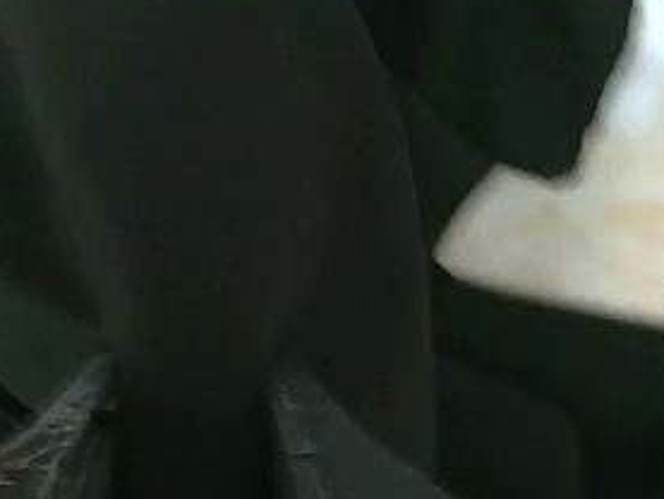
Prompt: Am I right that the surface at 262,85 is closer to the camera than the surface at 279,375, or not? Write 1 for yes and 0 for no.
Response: 0

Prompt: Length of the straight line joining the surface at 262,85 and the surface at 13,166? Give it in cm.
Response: Close to 5.5 cm.

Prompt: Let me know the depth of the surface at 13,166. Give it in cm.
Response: The surface at 13,166 sits about 18.4 cm away.

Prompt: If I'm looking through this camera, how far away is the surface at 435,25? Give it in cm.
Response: Approximately 28.0 cm.

